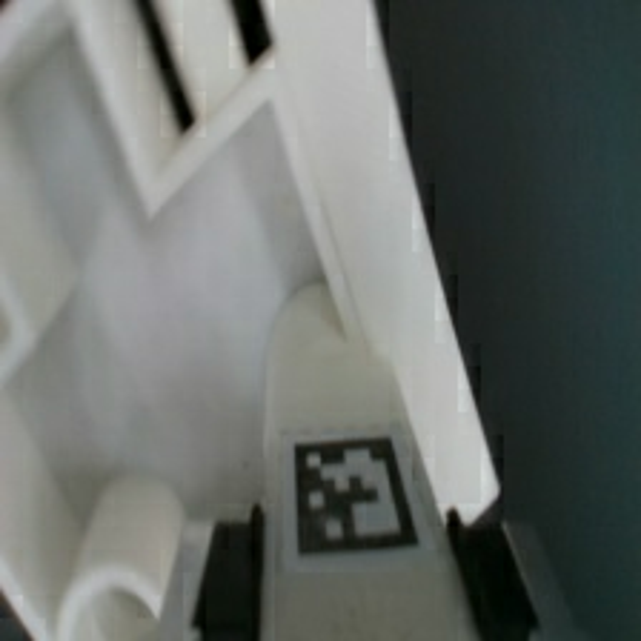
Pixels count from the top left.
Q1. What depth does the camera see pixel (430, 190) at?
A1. Close to 13.9 cm.

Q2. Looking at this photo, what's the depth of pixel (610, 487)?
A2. It's about 16.7 cm away.

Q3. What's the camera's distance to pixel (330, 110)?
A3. Close to 10.3 cm.

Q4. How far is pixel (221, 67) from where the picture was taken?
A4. Pixel (221, 67) sits about 10.9 cm away.

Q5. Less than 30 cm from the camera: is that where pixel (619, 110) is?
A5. Yes

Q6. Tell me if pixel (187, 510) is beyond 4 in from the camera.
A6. Yes

